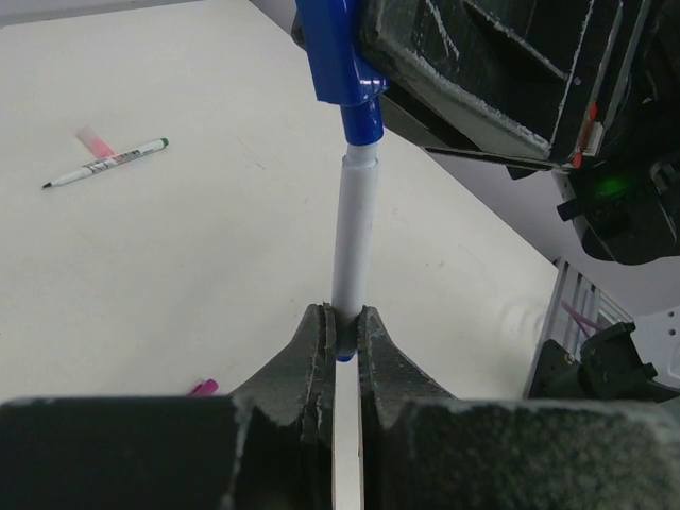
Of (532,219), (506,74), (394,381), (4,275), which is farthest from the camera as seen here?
(532,219)

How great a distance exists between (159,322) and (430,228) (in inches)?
15.23

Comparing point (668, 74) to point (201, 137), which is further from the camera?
point (201, 137)

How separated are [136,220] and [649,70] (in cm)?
40.6

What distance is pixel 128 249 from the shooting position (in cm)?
41.3

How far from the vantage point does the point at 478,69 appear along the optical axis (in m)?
0.121

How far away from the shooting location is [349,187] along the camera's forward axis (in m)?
0.108

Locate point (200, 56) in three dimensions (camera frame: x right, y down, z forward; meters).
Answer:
(-0.187, -0.266, 0.623)

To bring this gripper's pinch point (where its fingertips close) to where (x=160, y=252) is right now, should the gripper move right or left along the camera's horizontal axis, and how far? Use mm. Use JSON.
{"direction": "left", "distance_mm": 167}

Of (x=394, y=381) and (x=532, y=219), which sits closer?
(x=394, y=381)

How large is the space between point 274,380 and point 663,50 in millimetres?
212

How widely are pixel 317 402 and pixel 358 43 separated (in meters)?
0.070

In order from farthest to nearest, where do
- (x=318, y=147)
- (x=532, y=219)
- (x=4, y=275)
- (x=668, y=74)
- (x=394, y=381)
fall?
(x=532, y=219) > (x=318, y=147) > (x=4, y=275) > (x=668, y=74) > (x=394, y=381)

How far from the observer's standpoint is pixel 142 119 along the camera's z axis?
510 mm

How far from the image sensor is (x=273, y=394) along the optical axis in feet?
0.261

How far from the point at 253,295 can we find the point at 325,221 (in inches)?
5.79

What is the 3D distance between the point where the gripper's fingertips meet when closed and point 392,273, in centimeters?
41.0

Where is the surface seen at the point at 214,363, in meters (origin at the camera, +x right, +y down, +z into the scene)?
(-0.106, 0.092, 0.390)

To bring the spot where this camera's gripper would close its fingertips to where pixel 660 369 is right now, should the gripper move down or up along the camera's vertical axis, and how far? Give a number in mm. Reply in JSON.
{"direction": "down", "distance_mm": 88}

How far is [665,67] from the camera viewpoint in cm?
19.4

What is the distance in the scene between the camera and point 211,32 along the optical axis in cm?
66.9

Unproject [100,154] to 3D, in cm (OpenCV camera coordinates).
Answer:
(-23.5, -9.8, 45.8)

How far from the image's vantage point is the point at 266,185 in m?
0.540

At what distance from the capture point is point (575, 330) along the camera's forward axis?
0.662 metres

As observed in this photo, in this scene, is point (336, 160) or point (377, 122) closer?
point (377, 122)

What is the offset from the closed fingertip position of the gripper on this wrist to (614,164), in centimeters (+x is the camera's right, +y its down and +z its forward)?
(14.2, -6.7, 8.8)

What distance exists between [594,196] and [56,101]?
496mm
